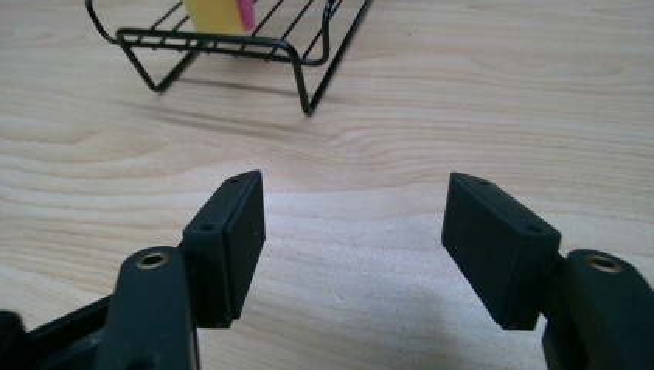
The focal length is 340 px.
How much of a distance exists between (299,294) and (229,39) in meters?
0.120

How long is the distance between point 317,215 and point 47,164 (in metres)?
0.165

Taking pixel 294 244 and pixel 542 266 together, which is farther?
pixel 294 244

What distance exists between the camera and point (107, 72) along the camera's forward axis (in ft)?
0.800

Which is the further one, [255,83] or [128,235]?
[255,83]

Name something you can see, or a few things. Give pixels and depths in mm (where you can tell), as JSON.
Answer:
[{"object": "wooden table", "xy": [466, 100], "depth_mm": 181}, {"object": "black wire basket", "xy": [233, 45]}]

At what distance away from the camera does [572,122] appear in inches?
6.43

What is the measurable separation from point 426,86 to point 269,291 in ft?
0.456

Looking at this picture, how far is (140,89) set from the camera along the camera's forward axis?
0.226m

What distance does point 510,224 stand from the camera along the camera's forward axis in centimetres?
7.2

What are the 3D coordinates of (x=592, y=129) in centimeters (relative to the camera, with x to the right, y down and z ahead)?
(12.6, -2.6, 15.9)

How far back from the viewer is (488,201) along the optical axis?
0.082m

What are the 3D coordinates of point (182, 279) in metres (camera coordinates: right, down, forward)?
(-0.026, 0.017, 0.061)

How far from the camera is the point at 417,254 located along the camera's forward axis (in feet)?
0.442

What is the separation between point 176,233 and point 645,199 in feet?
0.655

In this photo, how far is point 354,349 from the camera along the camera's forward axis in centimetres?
11.8

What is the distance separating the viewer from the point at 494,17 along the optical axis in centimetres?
22.4

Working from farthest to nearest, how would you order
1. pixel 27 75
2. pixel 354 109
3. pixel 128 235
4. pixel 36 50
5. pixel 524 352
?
pixel 36 50
pixel 27 75
pixel 354 109
pixel 128 235
pixel 524 352
